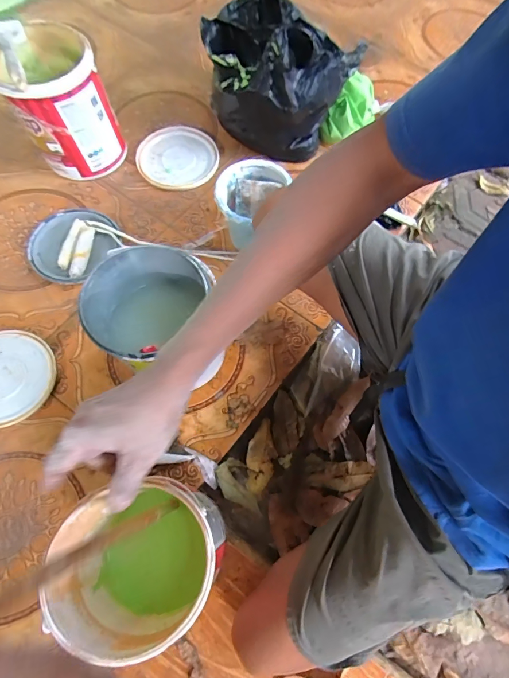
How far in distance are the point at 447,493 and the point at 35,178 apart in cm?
101.5

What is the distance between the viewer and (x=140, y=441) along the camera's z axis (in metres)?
0.264

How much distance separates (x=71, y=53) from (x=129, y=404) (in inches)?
34.68

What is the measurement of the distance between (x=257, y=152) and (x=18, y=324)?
2.073ft

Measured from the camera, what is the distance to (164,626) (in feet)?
1.347

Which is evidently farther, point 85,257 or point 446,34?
point 446,34

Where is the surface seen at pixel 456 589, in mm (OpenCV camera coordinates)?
(216, 269, 319)

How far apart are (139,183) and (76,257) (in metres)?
0.235

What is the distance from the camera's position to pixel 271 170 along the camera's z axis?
0.709m

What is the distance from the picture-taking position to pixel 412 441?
38.6 centimetres

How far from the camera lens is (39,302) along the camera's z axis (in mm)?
742

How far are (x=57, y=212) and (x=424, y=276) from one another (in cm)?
76.8

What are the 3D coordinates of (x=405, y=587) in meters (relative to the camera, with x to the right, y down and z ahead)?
(0.167, 0.275, 0.335)

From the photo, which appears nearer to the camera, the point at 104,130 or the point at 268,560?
the point at 268,560

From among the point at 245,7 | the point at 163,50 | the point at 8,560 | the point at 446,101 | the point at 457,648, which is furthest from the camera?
the point at 163,50

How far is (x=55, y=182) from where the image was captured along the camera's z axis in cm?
88.5

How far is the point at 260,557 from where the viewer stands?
1.731 ft

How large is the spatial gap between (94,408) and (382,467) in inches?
12.60

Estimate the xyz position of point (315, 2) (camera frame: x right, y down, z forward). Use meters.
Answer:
(0.191, -0.940, 1.131)

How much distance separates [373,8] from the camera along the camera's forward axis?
1149 mm

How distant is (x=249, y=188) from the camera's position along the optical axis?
712mm

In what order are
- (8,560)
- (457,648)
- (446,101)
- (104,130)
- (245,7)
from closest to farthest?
(446,101), (457,648), (8,560), (245,7), (104,130)

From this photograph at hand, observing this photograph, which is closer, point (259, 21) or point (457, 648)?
point (457, 648)
